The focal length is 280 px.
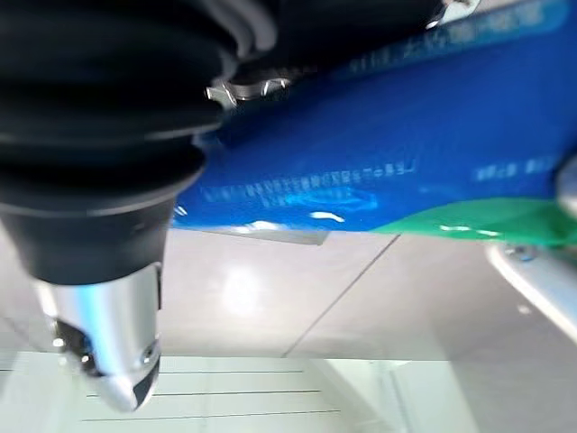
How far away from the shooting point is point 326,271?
781 mm

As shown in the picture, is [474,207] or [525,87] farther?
[474,207]

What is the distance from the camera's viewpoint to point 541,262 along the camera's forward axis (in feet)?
0.396

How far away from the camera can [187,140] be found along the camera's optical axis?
0.069m

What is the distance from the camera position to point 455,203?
10.2 centimetres

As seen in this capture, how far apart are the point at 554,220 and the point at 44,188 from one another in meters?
0.133

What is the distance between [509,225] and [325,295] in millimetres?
804

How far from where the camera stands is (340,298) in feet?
2.933

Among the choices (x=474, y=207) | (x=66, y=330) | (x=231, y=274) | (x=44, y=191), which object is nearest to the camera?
(x=44, y=191)

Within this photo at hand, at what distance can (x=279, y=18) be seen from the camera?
61 millimetres

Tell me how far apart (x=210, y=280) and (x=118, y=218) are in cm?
75.4

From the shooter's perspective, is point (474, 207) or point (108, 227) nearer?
point (108, 227)

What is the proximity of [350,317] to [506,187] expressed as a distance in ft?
3.186

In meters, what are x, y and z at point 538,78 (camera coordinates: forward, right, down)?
(0.068, 0.064, -0.037)

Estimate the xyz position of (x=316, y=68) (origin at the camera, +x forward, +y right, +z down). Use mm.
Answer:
(93, 13, -53)

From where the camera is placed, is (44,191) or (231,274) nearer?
(44,191)

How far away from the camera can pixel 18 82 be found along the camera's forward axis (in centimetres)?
4.6

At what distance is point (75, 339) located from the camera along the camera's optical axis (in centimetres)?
7.6

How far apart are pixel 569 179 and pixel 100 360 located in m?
0.123

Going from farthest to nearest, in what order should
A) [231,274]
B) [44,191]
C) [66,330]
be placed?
[231,274] > [66,330] > [44,191]

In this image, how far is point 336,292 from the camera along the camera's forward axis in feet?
2.850

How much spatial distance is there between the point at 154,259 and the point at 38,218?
27 mm

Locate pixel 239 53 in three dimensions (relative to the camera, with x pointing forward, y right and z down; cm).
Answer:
(6.9, -0.9, -4.3)
